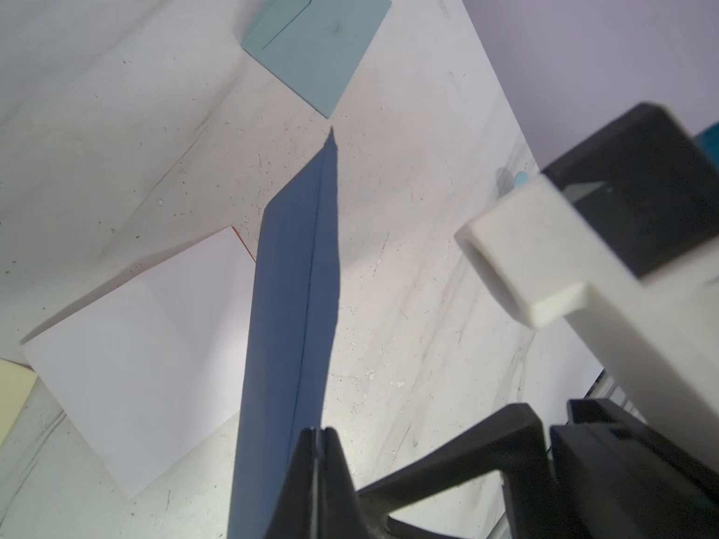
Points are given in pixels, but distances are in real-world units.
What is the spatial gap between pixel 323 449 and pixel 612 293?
76 millimetres

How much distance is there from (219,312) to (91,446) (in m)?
0.121

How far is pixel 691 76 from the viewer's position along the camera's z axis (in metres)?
0.436

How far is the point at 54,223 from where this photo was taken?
8.12 inches

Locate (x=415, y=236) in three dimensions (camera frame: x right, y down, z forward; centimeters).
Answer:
(6.4, -3.6, 38.5)

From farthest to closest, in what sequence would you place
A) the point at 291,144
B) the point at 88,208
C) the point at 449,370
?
the point at 449,370 > the point at 291,144 > the point at 88,208

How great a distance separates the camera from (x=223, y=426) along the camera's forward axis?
0.799ft

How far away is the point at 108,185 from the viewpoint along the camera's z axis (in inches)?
8.99

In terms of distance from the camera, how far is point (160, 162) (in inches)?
9.90

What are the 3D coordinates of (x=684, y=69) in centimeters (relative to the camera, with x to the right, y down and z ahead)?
(39.3, -22.9, 43.8)

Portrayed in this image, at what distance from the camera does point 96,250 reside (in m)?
0.217

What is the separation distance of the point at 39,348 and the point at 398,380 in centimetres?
30.3

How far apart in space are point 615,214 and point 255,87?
0.330m

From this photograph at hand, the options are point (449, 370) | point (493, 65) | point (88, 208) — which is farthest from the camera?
point (493, 65)

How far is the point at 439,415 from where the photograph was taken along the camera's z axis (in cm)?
35.5

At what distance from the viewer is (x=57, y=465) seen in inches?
7.32

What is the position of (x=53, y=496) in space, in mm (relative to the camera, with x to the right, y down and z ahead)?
(-202, 141, 183)

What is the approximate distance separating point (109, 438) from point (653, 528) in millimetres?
280

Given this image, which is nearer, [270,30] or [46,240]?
[46,240]

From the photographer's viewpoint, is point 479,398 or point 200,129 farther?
point 479,398

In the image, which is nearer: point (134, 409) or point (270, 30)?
point (134, 409)

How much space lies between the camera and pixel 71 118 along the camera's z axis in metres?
0.223

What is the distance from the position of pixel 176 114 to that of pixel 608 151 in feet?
1.014
